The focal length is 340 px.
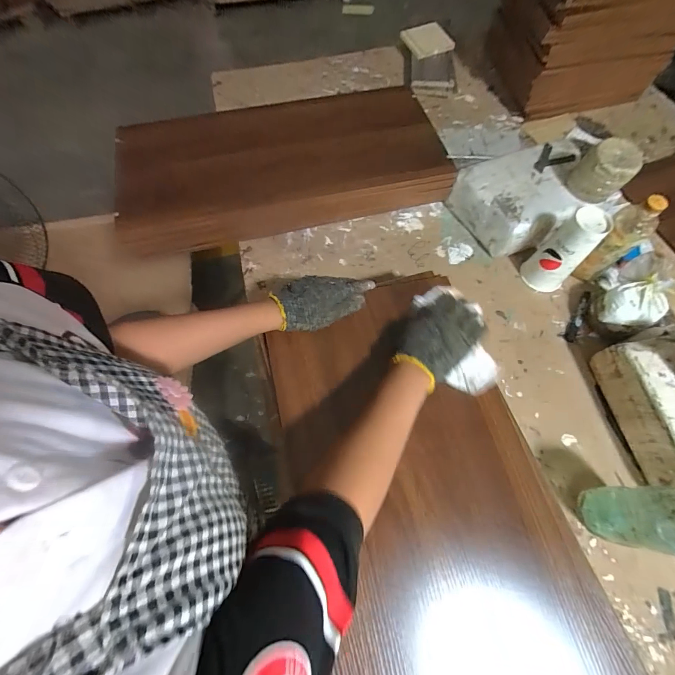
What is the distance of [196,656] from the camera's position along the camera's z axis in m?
0.179

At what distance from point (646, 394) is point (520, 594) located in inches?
14.67

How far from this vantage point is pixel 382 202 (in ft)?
2.392

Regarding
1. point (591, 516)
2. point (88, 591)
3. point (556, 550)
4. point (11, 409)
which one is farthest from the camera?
point (591, 516)

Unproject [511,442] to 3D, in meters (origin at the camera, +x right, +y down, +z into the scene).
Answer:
(0.241, 0.146, 0.471)

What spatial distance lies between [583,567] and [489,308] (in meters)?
0.439

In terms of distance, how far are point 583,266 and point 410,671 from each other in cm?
71.7

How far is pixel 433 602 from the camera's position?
15.39 inches

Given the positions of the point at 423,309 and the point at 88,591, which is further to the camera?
the point at 423,309

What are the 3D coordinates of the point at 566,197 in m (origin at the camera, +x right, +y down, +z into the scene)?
(0.453, -0.277, 0.671)

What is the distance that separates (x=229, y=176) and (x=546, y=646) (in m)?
0.887

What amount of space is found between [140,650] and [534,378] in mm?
669

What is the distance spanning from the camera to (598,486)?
0.562 meters

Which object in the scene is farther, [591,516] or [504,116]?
[504,116]

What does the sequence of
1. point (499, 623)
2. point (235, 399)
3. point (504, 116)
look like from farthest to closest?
point (235, 399), point (504, 116), point (499, 623)

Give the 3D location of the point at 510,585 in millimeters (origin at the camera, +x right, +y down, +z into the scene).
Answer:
(207, 296, 405)

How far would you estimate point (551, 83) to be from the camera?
2.544ft

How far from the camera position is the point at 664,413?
20.55 inches

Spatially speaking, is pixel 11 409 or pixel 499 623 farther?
pixel 499 623

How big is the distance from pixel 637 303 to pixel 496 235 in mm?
271

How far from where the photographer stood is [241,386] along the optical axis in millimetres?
1450

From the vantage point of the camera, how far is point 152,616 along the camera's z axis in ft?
0.562

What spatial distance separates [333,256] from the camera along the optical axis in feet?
2.395
